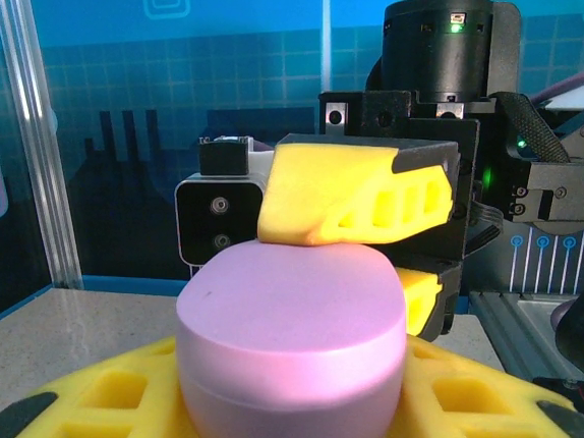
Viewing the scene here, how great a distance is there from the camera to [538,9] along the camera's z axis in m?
0.52

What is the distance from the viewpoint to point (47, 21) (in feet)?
2.08

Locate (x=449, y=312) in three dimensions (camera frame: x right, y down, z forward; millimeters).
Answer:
(57, 34, 144)

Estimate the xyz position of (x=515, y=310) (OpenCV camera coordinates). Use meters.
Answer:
(0.324, 0.132, 0.574)

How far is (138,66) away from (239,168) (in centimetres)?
55.3

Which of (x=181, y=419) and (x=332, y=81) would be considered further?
(x=332, y=81)

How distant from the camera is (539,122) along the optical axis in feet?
0.69

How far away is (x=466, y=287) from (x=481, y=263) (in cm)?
4.7

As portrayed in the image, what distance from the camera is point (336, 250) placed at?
88mm

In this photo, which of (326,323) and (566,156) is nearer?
(326,323)

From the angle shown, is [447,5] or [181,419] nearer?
[181,419]

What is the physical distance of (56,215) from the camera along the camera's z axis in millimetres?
716

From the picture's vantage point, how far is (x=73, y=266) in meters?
0.75

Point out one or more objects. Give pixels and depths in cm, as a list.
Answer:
- case [294, 344]: 5.7 cm

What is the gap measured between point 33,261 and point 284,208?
76.8cm

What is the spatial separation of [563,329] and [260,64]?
0.50m

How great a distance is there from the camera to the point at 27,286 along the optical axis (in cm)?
69.2

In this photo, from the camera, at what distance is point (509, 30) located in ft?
0.68
